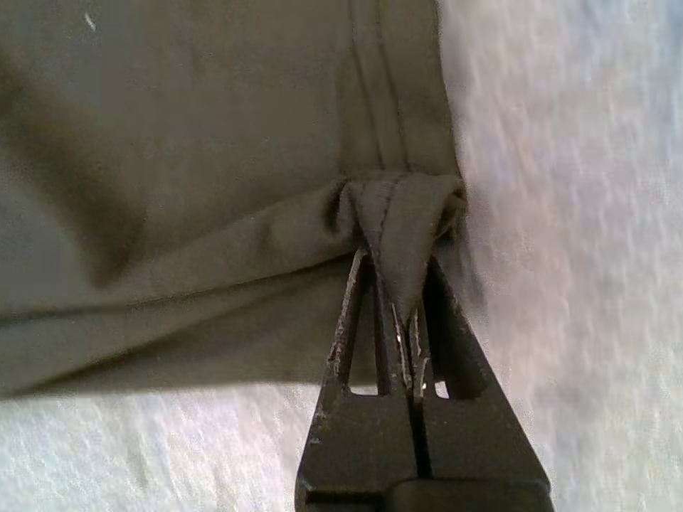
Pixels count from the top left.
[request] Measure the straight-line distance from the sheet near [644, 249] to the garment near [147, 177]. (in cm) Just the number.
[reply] 13.7
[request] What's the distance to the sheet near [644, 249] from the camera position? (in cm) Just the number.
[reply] 11.7
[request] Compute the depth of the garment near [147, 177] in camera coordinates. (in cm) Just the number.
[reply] 13.3
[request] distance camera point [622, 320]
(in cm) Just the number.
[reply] 12.2
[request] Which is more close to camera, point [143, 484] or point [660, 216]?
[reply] point [660, 216]
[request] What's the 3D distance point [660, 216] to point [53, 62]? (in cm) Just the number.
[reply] 16.9
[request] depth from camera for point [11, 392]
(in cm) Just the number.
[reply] 15.5
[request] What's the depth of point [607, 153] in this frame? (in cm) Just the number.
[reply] 11.4
